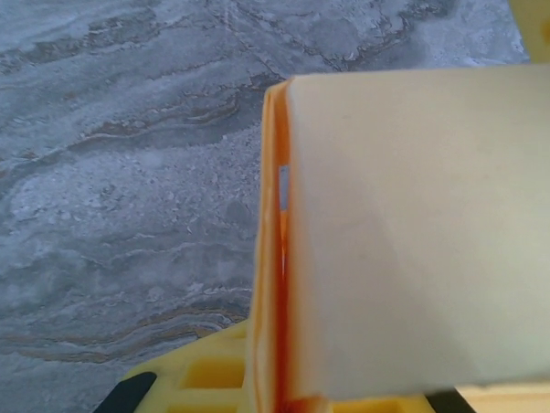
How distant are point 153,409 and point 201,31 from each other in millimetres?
263

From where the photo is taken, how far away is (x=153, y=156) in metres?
0.184

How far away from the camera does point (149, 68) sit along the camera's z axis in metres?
0.229

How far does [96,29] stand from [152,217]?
0.174 metres

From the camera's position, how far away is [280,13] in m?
0.285

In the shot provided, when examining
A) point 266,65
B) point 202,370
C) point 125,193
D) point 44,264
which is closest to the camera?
point 202,370

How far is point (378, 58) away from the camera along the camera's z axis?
255 millimetres

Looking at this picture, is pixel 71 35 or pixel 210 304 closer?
pixel 210 304

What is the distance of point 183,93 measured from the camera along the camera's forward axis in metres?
0.216

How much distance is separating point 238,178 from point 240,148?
2.1 centimetres

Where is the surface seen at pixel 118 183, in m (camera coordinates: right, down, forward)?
(-0.075, -0.011, 0.172)

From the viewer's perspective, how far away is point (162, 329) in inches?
5.22

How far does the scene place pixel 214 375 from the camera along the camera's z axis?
0.073 m

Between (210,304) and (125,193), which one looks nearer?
(210,304)

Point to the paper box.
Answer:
(421, 231)

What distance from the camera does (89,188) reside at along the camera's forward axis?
169 mm

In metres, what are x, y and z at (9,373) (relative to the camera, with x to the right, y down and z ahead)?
(-0.089, 0.056, 0.121)

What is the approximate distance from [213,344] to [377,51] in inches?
9.85
